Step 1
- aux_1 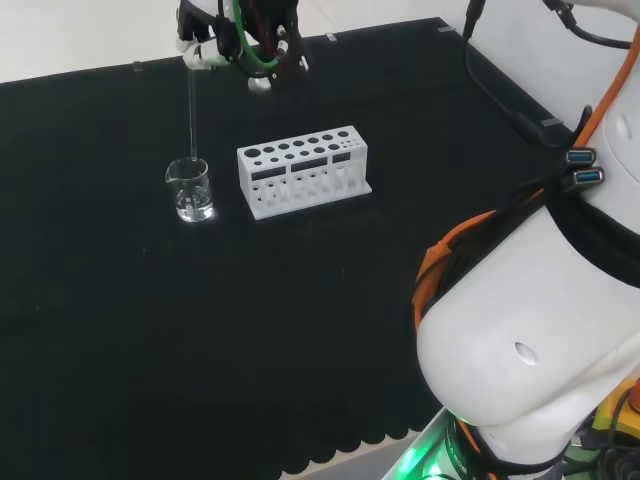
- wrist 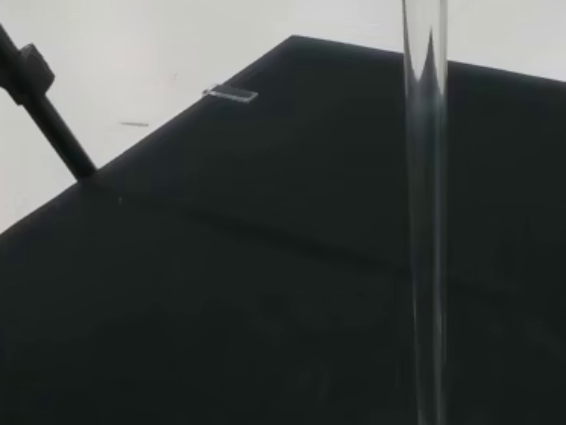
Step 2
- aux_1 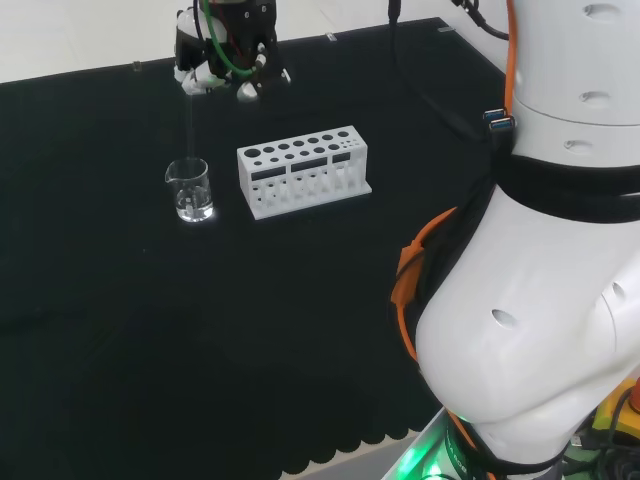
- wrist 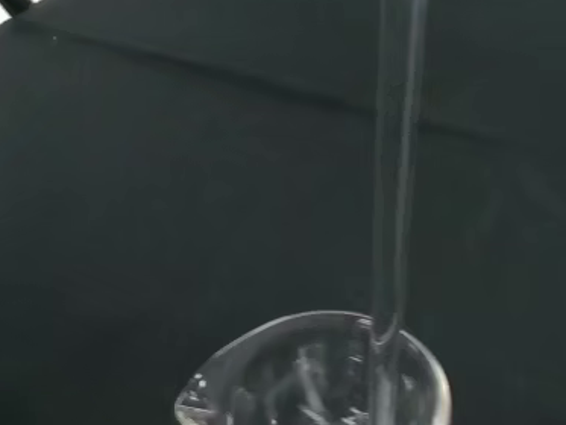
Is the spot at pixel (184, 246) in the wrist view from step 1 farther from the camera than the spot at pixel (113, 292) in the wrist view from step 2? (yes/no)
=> Yes.
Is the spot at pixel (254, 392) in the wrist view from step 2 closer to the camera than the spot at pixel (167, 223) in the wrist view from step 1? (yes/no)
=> Yes.
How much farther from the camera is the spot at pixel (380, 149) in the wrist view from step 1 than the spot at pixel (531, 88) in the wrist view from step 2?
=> 23.2 cm.
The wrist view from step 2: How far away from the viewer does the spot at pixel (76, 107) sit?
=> 53.9 cm.
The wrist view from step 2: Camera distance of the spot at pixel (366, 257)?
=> 42.4 cm.
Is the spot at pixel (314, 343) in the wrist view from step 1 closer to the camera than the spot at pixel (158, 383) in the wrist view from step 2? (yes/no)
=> No.
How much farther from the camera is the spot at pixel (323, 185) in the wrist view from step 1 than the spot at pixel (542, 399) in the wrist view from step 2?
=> 34.7 cm.
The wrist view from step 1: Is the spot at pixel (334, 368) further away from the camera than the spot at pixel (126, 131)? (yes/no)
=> No.
